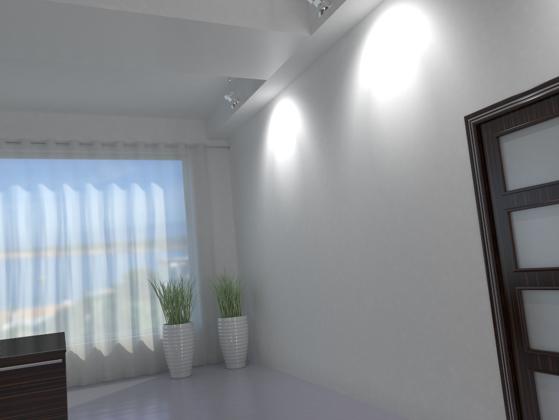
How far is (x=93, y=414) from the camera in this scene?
463 cm

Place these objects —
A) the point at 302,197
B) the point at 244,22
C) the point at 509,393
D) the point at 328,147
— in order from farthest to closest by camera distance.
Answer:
the point at 302,197 > the point at 328,147 > the point at 244,22 > the point at 509,393

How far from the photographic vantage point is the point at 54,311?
19.5ft

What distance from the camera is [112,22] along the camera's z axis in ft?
12.2

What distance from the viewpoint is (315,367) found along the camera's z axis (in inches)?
197

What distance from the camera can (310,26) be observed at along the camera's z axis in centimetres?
423

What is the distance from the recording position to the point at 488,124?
9.61 ft

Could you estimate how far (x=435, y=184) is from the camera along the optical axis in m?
3.32

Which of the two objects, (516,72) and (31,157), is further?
(31,157)

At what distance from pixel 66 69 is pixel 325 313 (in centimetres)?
370

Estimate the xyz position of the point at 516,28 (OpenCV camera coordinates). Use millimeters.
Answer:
(1325, -1013, 2710)

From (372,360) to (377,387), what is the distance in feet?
0.70

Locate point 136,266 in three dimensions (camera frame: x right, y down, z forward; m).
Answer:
(-1.92, 0.75, 6.48)

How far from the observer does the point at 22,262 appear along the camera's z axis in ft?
19.5

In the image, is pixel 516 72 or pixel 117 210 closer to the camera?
pixel 516 72

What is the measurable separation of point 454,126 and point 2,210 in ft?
17.4

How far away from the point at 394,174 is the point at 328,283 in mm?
1435

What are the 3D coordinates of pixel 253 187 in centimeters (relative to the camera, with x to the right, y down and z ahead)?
(-34, -29, 641)

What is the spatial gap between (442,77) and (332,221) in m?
1.77

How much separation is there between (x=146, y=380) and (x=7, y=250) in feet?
7.55

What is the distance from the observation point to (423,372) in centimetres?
350

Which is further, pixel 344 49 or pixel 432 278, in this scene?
pixel 344 49

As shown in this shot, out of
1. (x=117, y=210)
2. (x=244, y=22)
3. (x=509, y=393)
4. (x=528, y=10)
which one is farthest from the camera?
(x=117, y=210)
